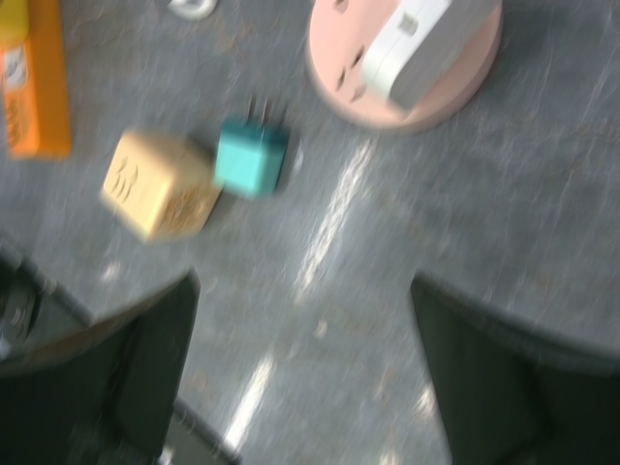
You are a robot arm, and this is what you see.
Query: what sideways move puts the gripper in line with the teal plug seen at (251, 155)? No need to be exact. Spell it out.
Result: Left three centimetres.
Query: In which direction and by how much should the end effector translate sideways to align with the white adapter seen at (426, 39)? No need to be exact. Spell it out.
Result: Right five centimetres.
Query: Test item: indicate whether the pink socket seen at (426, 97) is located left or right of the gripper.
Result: Right.
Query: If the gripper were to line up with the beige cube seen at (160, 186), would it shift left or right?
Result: Left.
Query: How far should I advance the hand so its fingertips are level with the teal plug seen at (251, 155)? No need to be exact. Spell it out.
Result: Twelve centimetres.
